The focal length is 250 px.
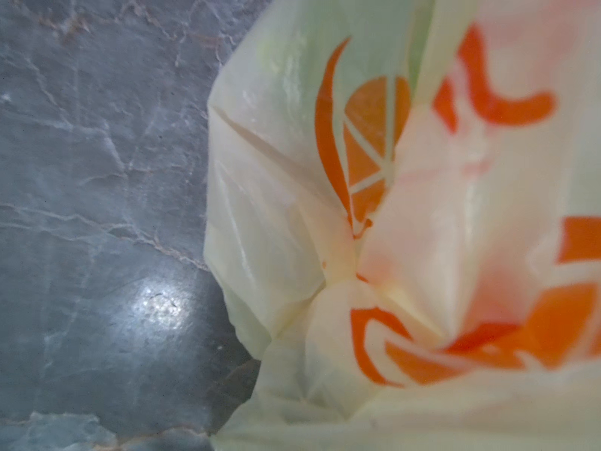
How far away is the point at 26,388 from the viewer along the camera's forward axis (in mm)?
89

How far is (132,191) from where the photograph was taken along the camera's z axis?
0.290 ft

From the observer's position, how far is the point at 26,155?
8.3 cm

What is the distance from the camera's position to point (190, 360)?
96 mm

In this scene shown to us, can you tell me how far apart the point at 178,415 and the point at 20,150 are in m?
0.10

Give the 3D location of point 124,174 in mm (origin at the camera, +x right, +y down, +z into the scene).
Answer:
(-58, -16, 88)

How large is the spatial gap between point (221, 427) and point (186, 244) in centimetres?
6.6

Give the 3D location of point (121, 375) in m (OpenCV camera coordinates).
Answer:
(-0.061, 0.048, 0.093)

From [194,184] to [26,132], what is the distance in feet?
0.16

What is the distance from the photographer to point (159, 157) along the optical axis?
0.09 metres

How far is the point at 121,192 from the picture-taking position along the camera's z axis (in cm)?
8.8

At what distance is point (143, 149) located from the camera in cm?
8.8

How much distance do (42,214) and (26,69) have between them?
0.04m

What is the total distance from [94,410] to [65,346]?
23 mm

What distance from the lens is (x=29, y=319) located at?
8.7 centimetres

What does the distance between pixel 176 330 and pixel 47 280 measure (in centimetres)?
4.2

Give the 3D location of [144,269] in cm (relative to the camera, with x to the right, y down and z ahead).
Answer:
(-5.3, 1.4, 9.1)

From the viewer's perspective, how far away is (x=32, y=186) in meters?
0.08
